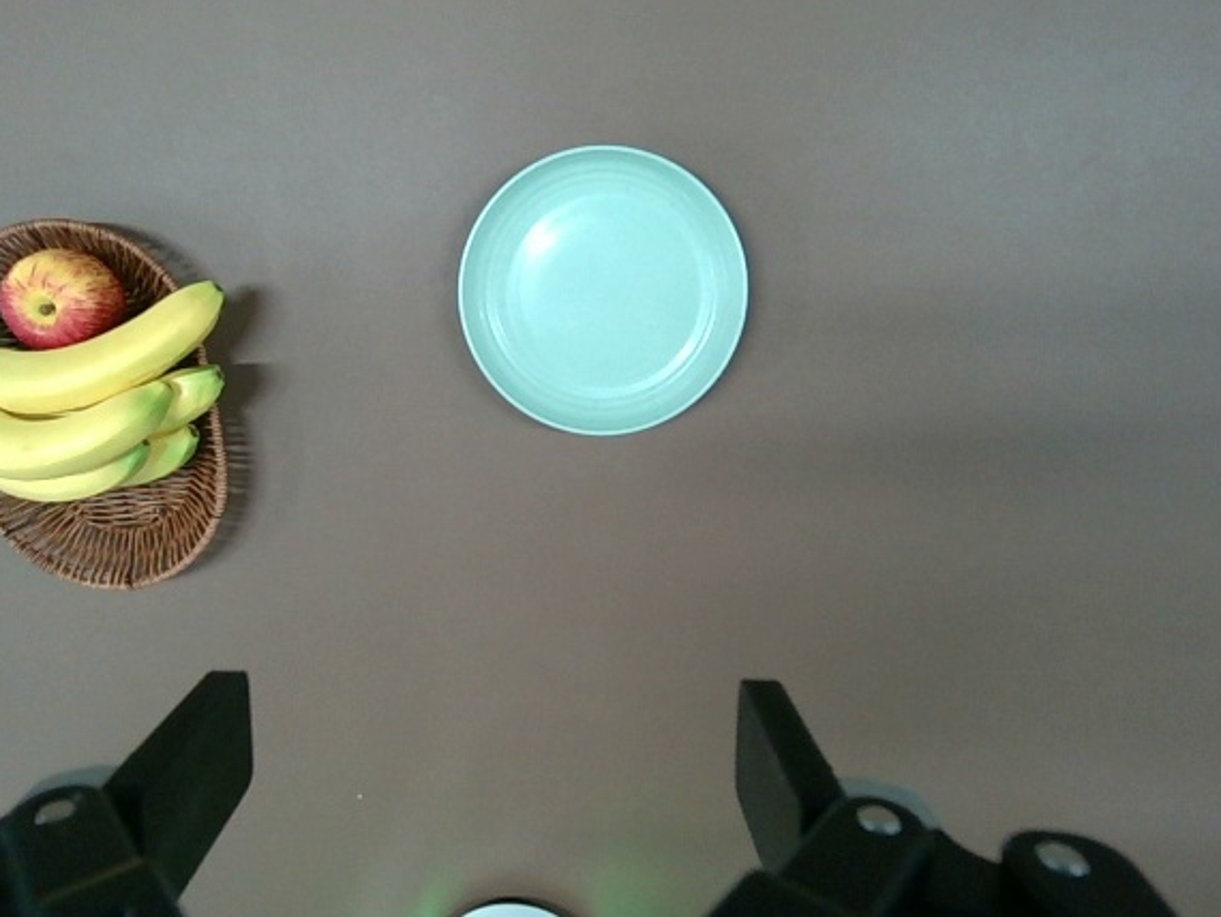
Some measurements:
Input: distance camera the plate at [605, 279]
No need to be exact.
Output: It's 591 millimeters away.
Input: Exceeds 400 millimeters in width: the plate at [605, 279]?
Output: nope
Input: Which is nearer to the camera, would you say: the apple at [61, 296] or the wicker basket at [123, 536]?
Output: The apple, it seems.
